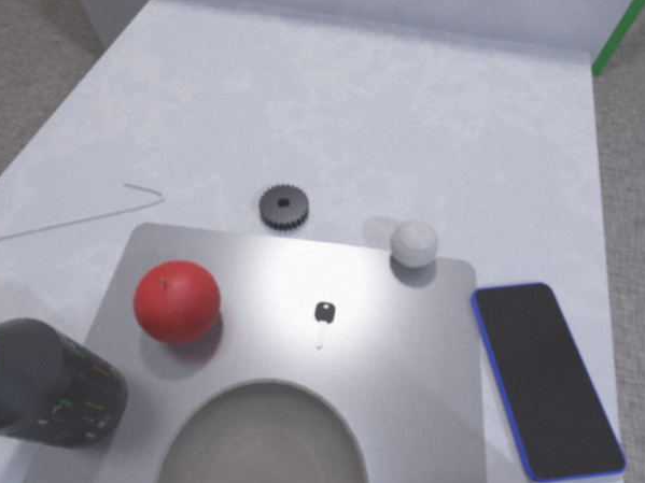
camera distance: the ball at (414, 243) less than the surface at (338, 109)?
Yes
How distant is the surface at (204, 457) from the ball at (414, 243) (centimeters)?
Approx. 24.3cm
In this picture, how far from the camera is the surface at (36, 9) (centimeters)?
Approx. 203.3cm
Estimate how far from the lens the key at (323, 318) is. (in centimeters)
Approx. 38.7cm
